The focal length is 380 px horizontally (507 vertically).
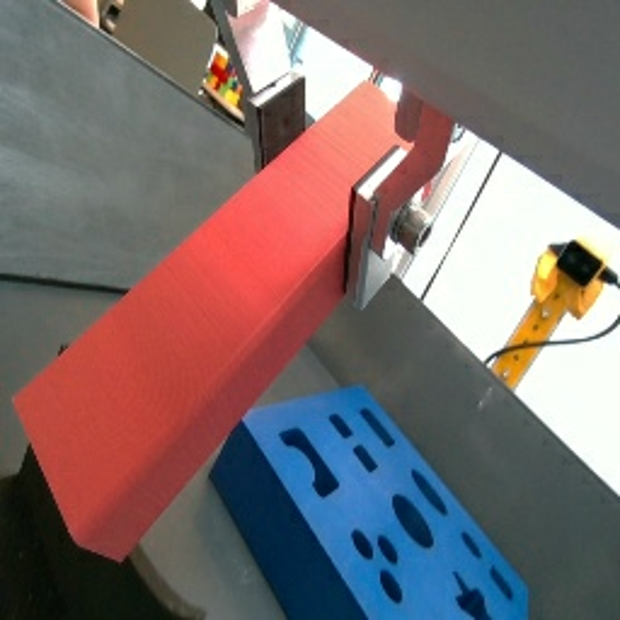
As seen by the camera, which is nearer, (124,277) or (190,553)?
(190,553)

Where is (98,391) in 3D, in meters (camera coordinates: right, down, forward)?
(-0.055, 0.016, 0.101)

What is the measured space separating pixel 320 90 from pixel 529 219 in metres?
1.973

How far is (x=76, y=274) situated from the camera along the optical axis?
34.7cm

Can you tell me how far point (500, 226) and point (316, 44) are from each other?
2125 mm

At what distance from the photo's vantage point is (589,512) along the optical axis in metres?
0.431

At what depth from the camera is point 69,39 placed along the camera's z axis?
1.197ft

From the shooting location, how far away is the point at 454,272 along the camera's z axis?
2087 millimetres

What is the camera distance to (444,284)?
210.4 cm

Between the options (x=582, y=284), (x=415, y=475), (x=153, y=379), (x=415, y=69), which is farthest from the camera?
(x=582, y=284)

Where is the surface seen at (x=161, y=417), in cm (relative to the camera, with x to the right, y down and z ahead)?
(-3.6, 2.1, 9.7)

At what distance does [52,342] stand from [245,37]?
260 mm

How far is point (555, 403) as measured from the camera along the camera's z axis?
177.4 centimetres

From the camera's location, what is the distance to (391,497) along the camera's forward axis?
1.087 feet

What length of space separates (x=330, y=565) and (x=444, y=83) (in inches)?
9.03

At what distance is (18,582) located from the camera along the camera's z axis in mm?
173

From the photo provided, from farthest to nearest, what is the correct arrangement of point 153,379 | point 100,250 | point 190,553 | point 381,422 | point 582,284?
point 582,284, point 381,422, point 100,250, point 190,553, point 153,379

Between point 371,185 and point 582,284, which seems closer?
point 371,185

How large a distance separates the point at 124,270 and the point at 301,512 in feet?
0.870

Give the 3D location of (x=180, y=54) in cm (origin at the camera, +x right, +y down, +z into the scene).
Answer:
(-67.5, -105.6, 206.5)

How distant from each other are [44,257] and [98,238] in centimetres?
5.2

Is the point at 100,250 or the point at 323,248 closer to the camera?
the point at 323,248

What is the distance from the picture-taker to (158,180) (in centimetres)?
43.9
